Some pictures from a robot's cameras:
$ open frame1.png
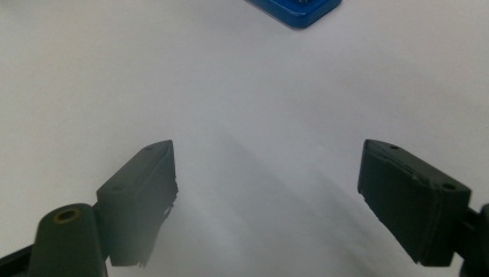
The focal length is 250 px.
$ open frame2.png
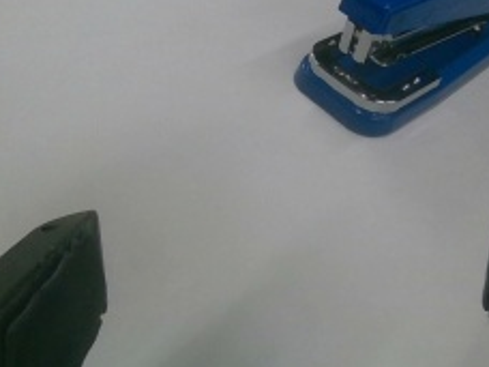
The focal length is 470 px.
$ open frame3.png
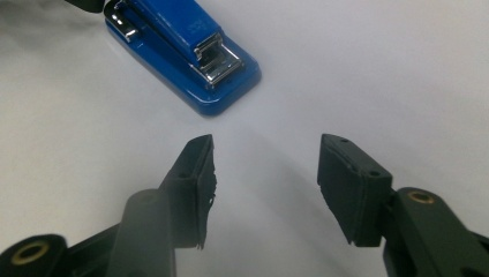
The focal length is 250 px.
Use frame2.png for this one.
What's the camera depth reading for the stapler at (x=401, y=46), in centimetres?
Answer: 22.0 cm
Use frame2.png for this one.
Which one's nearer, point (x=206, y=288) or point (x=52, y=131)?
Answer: Point (x=206, y=288)
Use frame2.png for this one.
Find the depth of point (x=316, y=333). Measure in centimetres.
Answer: 15.3 cm
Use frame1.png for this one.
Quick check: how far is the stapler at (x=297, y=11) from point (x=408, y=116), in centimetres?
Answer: 9.6 cm
